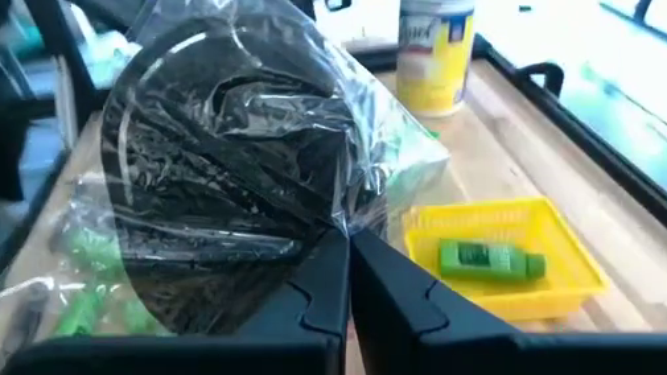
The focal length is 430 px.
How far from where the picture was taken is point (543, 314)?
392 mm

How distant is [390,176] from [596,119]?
240.2 centimetres

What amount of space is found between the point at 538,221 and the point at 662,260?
12.9 centimetres

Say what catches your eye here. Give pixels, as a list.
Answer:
- clear-wrapped dark disc [231, 189]

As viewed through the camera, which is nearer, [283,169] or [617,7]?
[283,169]

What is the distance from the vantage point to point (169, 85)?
4.75 inches

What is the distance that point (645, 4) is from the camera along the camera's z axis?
2.892m

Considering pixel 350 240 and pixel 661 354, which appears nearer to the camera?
pixel 661 354

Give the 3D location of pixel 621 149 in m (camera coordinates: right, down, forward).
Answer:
(0.370, -0.049, 0.569)

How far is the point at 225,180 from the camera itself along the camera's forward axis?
0.393 ft

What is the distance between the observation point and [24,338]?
0.404 m

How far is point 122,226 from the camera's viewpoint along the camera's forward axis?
122 mm

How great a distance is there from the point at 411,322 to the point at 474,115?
647 mm

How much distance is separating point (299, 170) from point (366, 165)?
0.018 m

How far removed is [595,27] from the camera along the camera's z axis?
115.39 inches

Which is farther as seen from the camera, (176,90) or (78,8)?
(78,8)

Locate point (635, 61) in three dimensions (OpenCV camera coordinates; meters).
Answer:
(1.758, -0.737, 2.547)

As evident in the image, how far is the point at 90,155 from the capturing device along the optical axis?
2.081 ft
